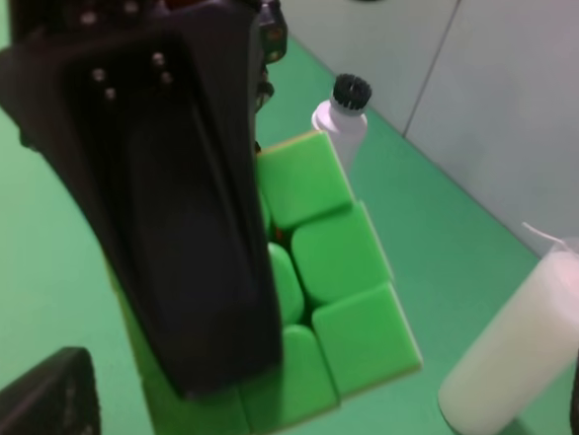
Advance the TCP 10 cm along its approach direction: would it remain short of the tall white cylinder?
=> yes
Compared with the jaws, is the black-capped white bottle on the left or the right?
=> From what I can see, right.
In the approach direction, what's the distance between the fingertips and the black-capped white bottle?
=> Something like 31.7 cm.
